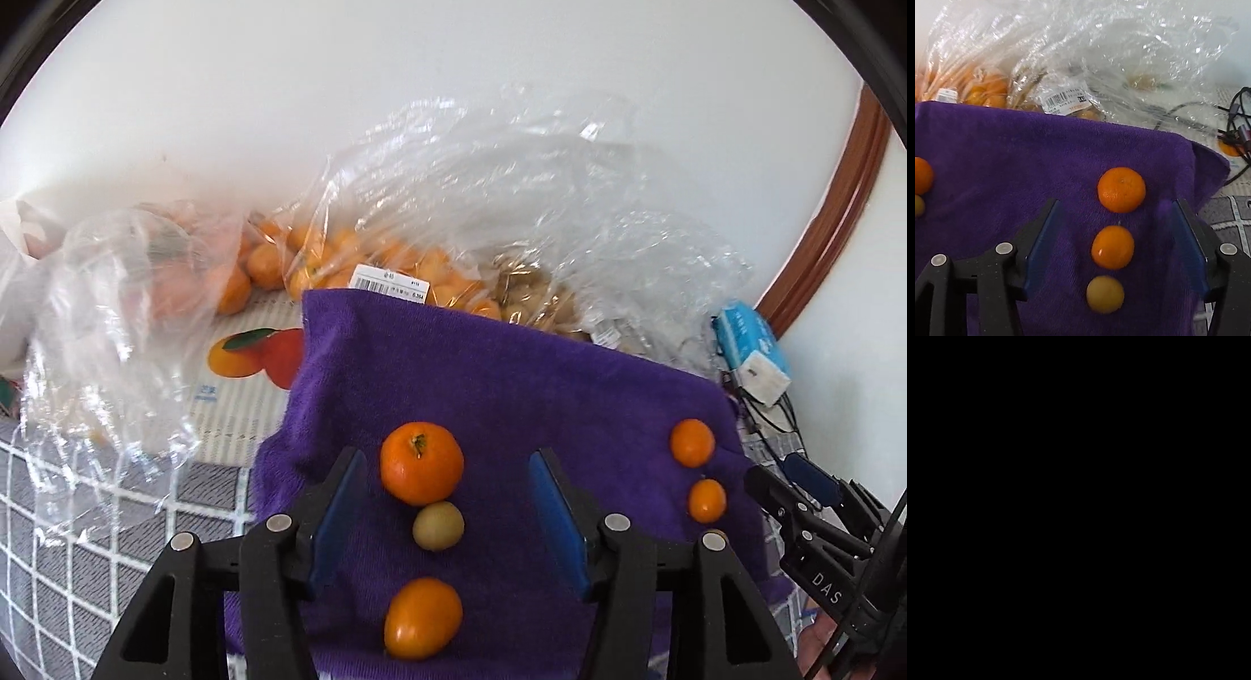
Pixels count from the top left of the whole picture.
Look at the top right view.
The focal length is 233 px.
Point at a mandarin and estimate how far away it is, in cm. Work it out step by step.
Pixel: (1121, 189)
Edges: (1097, 190), (1146, 190)
Size in the image = 1146 - 1097 = 49 px
Real size ≈ 4.0 cm
Distance from the camera = focal length · real size / size in the image = 233 · 4.0 / 49 = 19.0 cm
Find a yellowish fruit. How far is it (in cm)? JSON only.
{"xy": [1105, 294], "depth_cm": 13.2}
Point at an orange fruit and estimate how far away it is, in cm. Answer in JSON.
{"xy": [1112, 247], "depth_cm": 15.2}
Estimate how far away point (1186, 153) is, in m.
0.204
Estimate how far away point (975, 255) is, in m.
0.156
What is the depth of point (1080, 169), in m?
0.223
